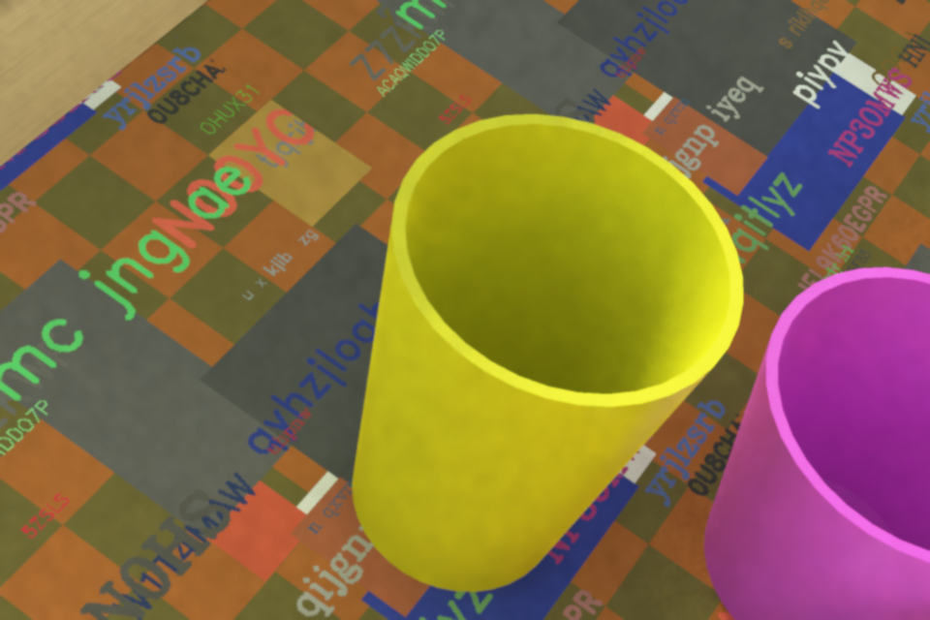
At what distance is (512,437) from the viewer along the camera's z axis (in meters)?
0.40

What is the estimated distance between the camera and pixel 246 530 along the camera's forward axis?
46.6 centimetres

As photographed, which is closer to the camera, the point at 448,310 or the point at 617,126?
the point at 448,310

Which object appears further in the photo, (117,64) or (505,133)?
(117,64)

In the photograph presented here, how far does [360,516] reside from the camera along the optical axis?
18.63 inches

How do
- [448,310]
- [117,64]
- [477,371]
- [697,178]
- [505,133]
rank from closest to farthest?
1. [477,371]
2. [505,133]
3. [448,310]
4. [697,178]
5. [117,64]

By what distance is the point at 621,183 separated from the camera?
433mm

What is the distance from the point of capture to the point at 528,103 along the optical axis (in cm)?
58.0

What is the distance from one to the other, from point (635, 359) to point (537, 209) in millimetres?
45

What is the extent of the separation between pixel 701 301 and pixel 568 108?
0.17m

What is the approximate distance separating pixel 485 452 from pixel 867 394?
0.450ft

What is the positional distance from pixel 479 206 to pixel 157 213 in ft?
0.40

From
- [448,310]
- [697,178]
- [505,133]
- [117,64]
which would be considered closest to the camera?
[505,133]

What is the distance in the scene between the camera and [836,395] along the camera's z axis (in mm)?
493

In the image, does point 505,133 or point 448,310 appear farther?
point 448,310

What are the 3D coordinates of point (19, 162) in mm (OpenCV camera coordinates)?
(-127, -42, 518)

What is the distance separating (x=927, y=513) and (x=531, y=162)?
158 millimetres

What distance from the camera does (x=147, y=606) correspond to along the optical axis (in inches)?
17.61

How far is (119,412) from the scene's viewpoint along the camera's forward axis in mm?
478

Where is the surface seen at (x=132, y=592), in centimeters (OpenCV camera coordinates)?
(-8.2, 7.0, 44.9)

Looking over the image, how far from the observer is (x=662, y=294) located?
1.437 ft

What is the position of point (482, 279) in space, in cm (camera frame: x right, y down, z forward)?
(0.5, -0.8, 46.1)

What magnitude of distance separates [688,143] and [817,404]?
0.12 meters
